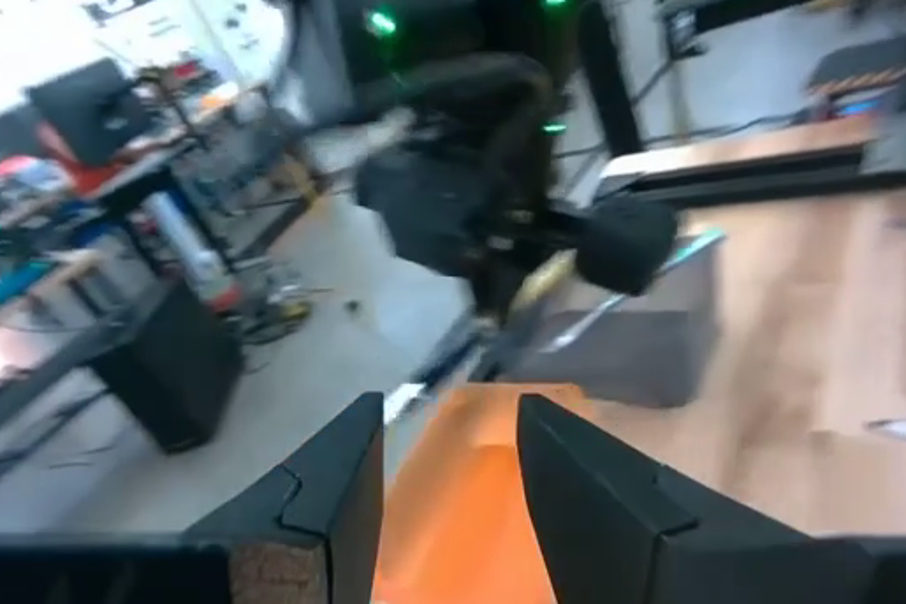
Need to know: does aligning with the grey bin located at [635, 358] require a leftward move of the jaws?
[A] Yes [B] No
[B] No
Along the approach vector, what's the offset from the TCP to the grey bin?
[A] 665 mm [B] 320 mm [C] 1382 mm
[B] 320 mm
